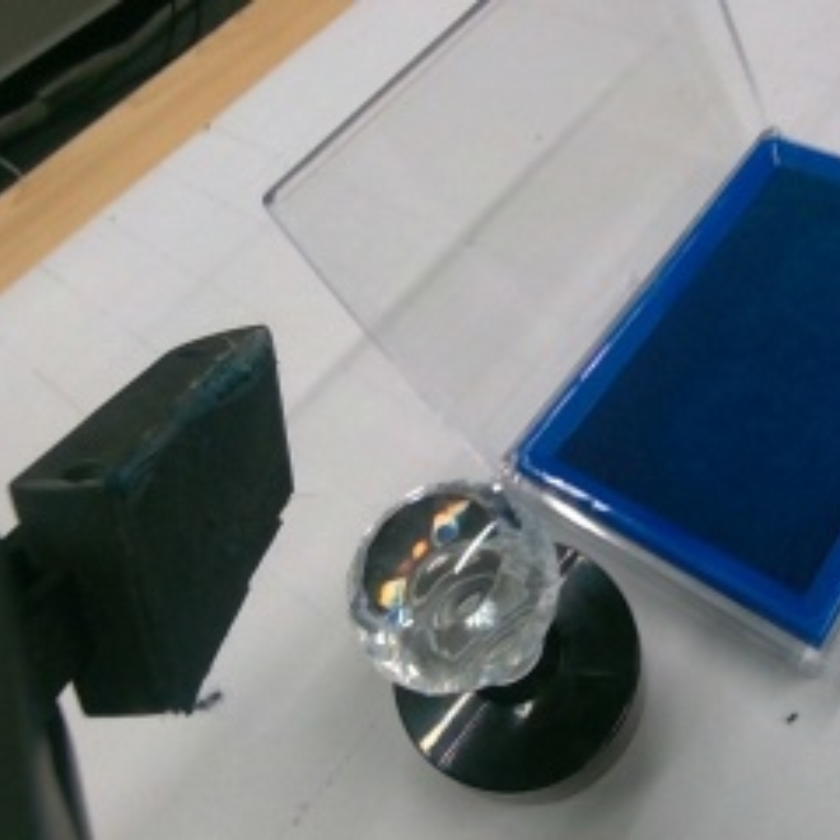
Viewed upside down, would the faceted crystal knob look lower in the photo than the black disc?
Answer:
yes
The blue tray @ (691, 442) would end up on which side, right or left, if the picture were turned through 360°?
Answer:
right
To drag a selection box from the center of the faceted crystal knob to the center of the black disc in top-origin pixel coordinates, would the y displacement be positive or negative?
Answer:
positive
